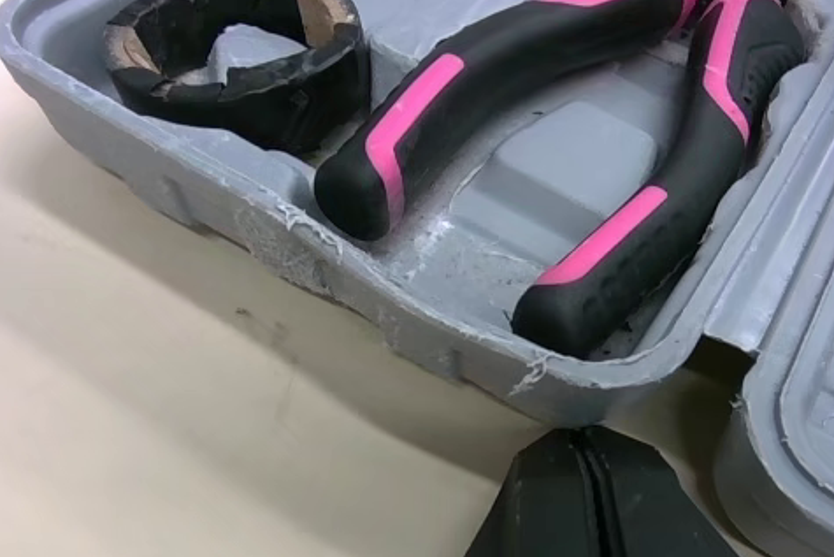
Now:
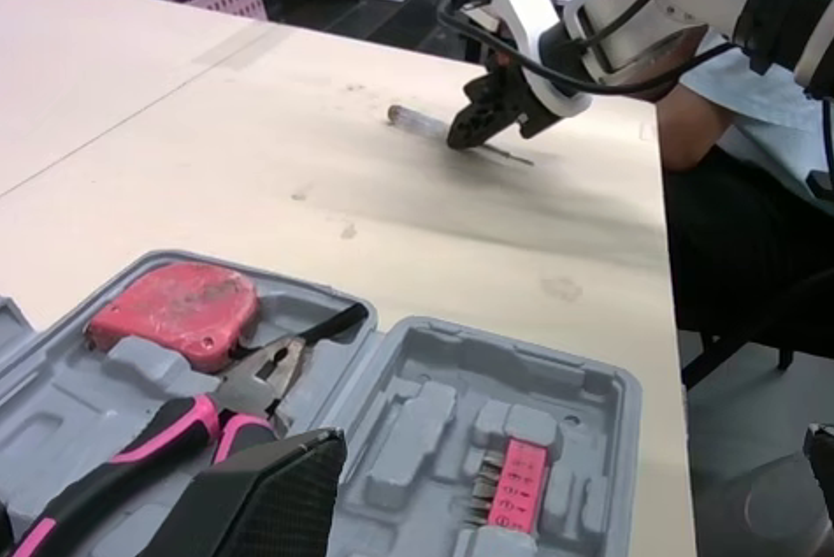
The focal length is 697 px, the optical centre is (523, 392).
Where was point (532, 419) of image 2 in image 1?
out of view
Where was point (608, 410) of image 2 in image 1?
out of view
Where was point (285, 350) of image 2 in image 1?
out of view
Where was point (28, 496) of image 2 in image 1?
[402, 31]
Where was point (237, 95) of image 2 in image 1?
out of view
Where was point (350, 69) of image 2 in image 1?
out of view
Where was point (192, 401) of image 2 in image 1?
out of view
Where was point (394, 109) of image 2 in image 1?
out of view
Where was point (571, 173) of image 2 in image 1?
out of view
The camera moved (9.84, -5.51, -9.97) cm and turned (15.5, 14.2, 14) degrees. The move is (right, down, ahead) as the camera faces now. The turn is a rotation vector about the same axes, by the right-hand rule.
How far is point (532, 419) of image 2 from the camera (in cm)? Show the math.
Match in image 1: out of view, so can't triangulate
Depth: about 28.8 cm
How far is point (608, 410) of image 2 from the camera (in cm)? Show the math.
Match in image 1: out of view, so can't triangulate
Depth: about 31.1 cm
